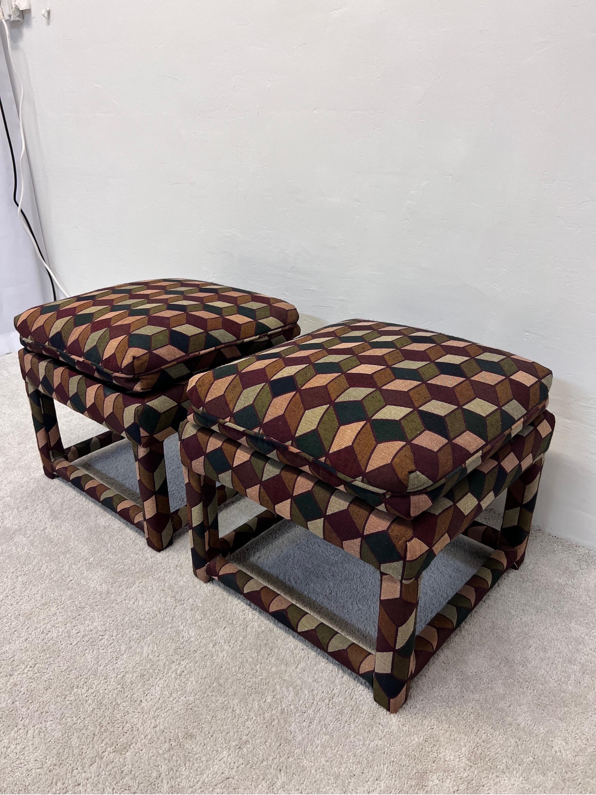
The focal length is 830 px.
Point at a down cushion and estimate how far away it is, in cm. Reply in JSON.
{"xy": [376, 405], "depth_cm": 134.4}
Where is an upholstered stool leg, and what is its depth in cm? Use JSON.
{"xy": [395, 641], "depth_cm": 134.7}
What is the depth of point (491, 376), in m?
1.450
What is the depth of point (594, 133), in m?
1.561
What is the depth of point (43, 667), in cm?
150.9
